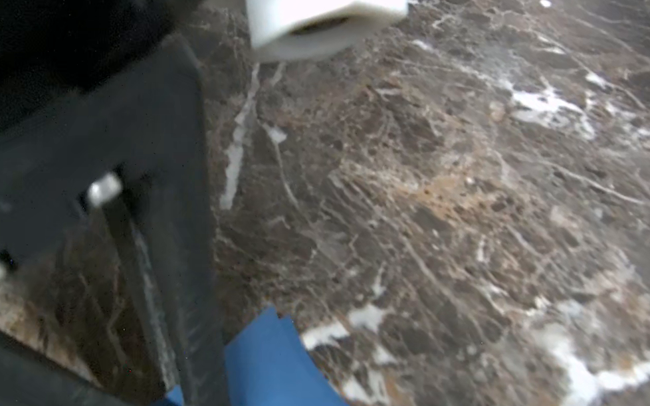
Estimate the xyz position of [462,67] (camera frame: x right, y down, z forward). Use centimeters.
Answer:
(5.6, -5.3, 23.4)

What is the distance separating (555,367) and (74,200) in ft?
0.443

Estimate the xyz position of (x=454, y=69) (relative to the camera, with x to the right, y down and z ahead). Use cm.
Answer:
(5.2, -5.2, 23.2)

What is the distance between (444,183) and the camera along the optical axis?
182mm

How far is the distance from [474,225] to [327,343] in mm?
70

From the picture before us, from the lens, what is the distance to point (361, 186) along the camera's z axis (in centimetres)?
17.2

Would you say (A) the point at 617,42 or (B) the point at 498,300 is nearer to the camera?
(B) the point at 498,300

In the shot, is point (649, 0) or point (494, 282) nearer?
point (494, 282)

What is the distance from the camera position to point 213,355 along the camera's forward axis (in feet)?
0.286

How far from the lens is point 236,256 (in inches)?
5.53

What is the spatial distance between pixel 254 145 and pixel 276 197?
0.026m

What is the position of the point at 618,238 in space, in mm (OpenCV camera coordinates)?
(94, 14, 180)

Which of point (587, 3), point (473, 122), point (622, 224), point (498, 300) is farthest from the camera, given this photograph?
point (587, 3)

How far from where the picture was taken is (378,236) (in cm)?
15.8

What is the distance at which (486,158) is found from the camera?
7.67 inches

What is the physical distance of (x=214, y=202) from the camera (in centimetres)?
15.3

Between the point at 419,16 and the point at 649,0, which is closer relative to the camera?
the point at 419,16

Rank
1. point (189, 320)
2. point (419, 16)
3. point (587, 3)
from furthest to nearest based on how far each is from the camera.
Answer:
point (587, 3)
point (419, 16)
point (189, 320)

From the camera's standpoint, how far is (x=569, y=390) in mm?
136

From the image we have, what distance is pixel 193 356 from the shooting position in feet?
0.273

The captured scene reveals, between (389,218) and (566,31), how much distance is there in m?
0.156

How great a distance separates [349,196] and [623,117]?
0.126m

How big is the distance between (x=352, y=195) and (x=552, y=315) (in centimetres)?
6.9
